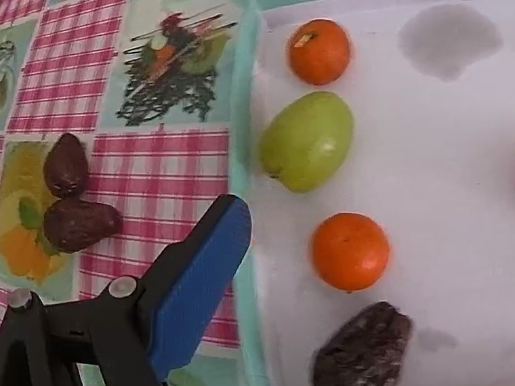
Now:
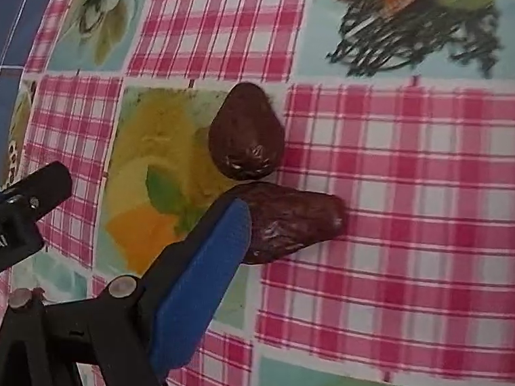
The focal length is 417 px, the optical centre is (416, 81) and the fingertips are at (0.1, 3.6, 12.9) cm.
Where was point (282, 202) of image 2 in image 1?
[77, 208]
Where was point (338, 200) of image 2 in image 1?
[113, 209]
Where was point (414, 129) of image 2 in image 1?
[158, 160]
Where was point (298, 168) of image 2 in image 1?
[97, 191]
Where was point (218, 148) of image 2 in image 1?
[49, 177]
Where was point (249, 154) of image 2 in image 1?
[62, 178]
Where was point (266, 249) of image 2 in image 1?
[69, 238]
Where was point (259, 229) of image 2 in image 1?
[64, 225]
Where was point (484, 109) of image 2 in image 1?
[199, 143]
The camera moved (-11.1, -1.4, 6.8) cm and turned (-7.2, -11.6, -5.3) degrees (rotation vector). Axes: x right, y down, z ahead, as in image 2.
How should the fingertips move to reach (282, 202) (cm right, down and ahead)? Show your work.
In image 1: (77, 208)
Lens distortion: too large to triangulate
Depth ≈ 15.1 cm
Right of the camera ≈ -5.2 cm
Down from the camera ≈ 4.7 cm
From the fingertips = (right, down, depth) - fingertips = (-5.2, 4.7, 15.1) - (0.1, 3.6, 12.9) = (-5.3, 1.1, 2.2) cm
Between the fingers? no
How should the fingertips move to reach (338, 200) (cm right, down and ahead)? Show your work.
In image 1: (113, 209)
Lens distortion: too large to triangulate
Depth ≈ 15.9 cm
Right of the camera ≈ -3.1 cm
Down from the camera ≈ 4.8 cm
From the fingertips = (right, down, depth) - fingertips = (-3.1, 4.8, 15.9) - (0.1, 3.6, 12.9) = (-3.2, 1.2, 3.0) cm
Between the fingers? no
